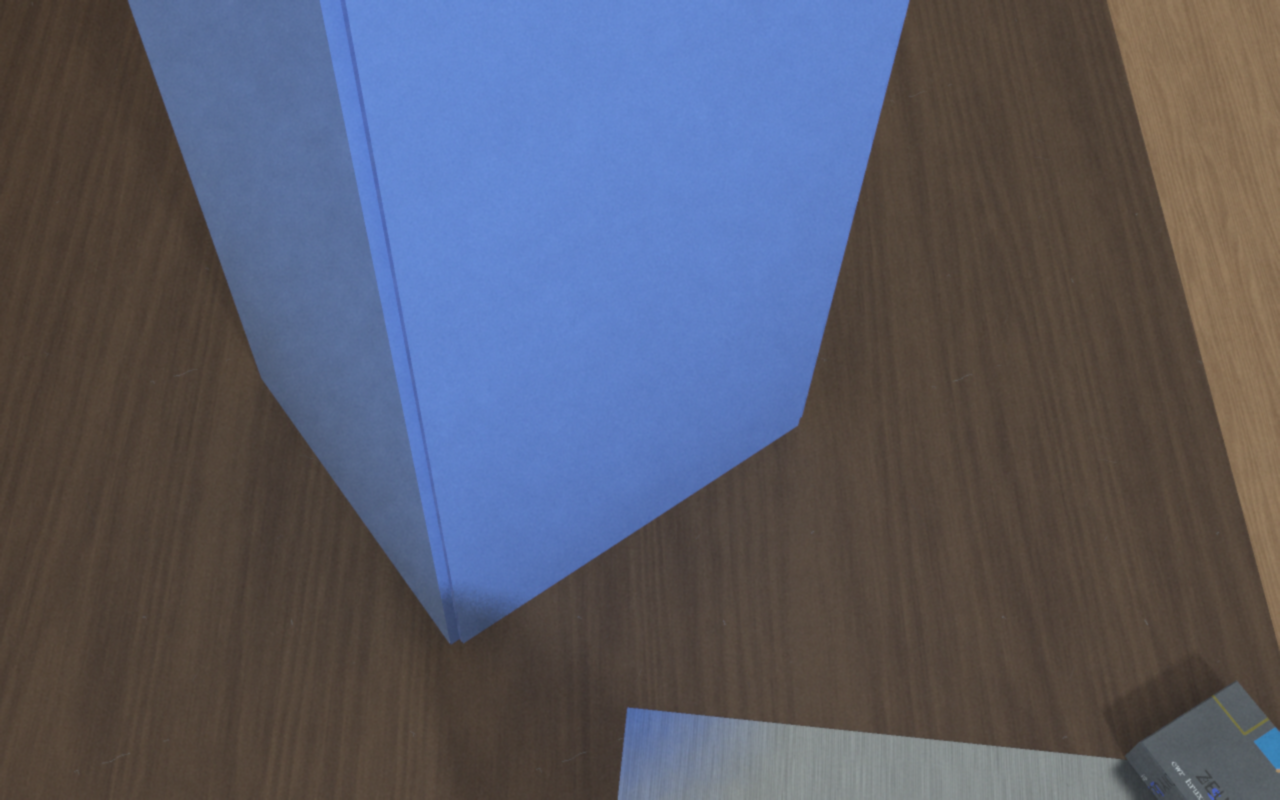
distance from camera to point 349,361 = 640 mm.
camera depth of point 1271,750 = 776 mm.
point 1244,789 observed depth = 764 mm.
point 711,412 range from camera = 801 mm.
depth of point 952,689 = 816 mm.
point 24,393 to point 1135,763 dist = 702 mm.
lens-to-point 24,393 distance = 897 mm.
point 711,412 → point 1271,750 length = 356 mm.
